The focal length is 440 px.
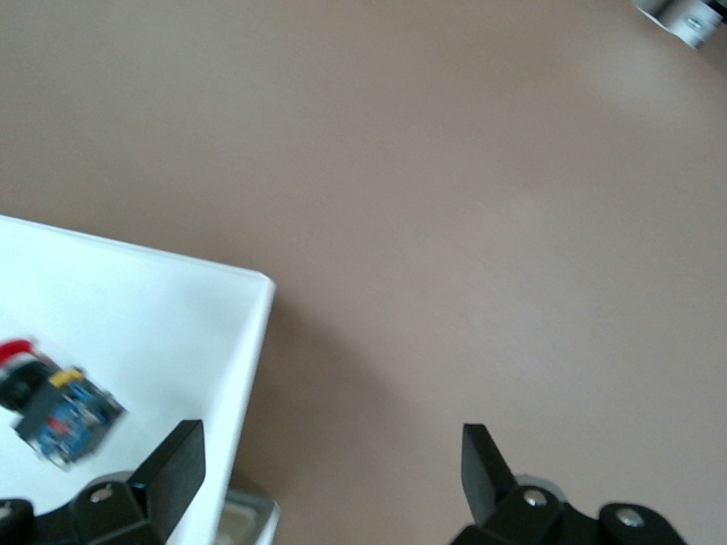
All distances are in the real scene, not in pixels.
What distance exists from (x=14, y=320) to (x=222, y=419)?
0.154 m

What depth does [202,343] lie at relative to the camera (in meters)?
0.278

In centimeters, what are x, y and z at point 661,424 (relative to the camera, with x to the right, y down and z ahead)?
(25.8, 13.1, 38.1)

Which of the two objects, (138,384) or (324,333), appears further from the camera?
(324,333)

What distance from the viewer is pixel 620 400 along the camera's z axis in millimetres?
384

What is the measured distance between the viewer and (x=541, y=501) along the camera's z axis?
0.334 feet

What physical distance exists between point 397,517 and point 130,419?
0.247 metres

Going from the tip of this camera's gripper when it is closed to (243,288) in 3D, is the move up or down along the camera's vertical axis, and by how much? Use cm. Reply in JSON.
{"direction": "up", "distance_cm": 5.0}

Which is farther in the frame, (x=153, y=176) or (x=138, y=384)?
(x=153, y=176)

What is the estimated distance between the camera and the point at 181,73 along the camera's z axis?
0.429m

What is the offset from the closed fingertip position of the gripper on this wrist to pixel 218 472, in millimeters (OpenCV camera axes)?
(-76, 58, 94)

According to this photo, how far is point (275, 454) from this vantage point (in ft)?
1.324

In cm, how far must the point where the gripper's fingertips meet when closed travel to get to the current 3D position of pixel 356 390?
24.2

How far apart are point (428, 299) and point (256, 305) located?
0.578ft

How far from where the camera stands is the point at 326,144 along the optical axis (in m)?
0.414

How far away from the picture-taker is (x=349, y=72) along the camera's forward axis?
41.6 centimetres

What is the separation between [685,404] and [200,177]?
1.596 feet

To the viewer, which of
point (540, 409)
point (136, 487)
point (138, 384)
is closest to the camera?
point (136, 487)

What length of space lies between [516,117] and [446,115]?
6.3 cm

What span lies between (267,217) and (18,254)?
19.1 cm

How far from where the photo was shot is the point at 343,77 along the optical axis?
41.6 centimetres

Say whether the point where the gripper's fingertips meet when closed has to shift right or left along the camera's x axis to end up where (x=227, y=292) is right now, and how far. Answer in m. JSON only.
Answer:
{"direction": "left", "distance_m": 0.077}

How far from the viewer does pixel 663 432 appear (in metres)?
0.380

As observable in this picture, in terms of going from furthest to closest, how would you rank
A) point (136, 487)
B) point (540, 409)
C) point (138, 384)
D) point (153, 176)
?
point (153, 176)
point (540, 409)
point (138, 384)
point (136, 487)

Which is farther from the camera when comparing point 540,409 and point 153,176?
point 153,176

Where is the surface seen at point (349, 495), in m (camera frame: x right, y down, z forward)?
(-0.015, 0.201, 0.397)

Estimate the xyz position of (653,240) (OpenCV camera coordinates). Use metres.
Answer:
(0.256, -0.030, 0.388)
